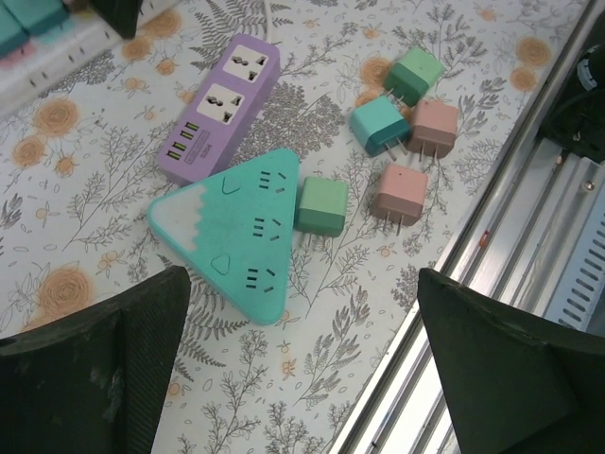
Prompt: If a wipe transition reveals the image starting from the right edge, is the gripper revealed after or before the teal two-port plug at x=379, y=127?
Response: After.

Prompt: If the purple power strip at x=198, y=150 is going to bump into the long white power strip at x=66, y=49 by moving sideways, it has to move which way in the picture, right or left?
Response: Left.

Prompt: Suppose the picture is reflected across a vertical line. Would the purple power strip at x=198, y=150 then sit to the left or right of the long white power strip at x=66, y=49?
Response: Left.

